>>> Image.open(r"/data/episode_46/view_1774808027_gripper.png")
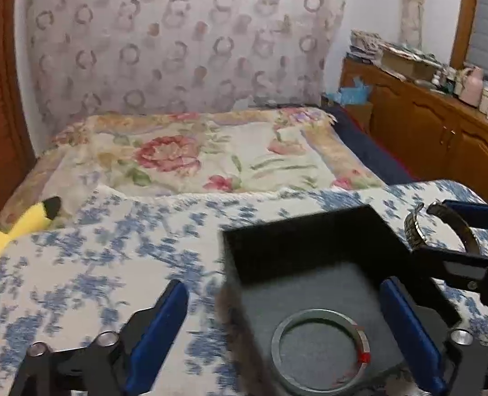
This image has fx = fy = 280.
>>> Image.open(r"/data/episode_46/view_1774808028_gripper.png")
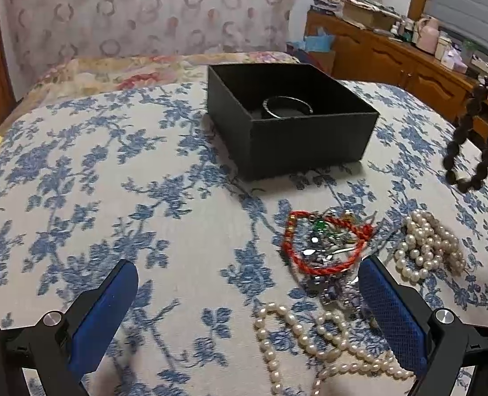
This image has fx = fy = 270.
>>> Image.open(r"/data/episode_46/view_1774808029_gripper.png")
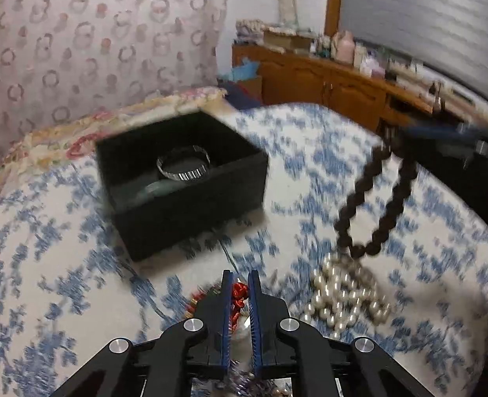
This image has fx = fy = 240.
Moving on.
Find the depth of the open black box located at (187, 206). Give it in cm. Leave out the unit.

17.1

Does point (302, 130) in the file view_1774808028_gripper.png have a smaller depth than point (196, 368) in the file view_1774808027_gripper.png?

no

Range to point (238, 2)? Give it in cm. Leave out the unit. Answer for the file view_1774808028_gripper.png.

168.5

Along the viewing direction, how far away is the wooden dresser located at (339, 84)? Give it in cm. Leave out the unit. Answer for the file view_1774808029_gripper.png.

128.1

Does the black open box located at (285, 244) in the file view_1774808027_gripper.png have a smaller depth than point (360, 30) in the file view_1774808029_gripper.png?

yes

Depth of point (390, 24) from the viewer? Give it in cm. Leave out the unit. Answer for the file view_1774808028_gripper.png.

138.6

